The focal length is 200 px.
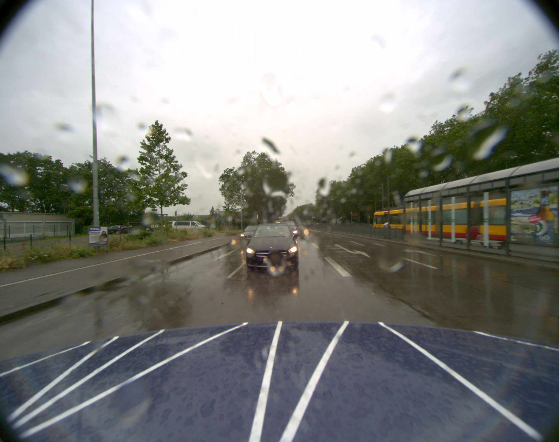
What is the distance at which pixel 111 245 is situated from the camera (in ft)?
33.5

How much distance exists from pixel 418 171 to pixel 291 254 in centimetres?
3944

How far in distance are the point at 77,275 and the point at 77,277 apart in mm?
238

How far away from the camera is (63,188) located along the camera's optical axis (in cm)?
3945

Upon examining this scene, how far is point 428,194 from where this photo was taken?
1056 centimetres

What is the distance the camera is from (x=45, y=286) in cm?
515

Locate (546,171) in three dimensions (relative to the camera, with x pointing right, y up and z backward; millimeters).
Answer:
(8115, 1569, -5999)

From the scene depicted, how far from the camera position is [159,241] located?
42.2ft

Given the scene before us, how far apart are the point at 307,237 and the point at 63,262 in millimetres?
16692

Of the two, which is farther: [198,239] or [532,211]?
[198,239]

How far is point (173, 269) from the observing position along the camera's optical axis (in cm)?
752

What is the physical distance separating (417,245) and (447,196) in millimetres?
3231

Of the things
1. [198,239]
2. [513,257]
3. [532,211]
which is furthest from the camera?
[198,239]

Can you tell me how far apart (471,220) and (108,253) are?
16.8 metres

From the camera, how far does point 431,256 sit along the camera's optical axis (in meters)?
10.3

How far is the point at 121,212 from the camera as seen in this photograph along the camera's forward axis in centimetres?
4194

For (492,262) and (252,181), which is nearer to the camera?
(492,262)

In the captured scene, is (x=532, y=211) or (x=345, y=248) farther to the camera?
(x=345, y=248)

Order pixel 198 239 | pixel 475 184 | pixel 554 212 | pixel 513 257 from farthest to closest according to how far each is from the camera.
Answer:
pixel 198 239, pixel 475 184, pixel 513 257, pixel 554 212

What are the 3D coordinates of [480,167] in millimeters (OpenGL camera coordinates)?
(27930, 7784, -27376)

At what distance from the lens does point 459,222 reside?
28.6 ft

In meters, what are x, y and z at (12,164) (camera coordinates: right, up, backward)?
(-52.14, 11.29, -38.15)

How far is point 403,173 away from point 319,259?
37.9 metres
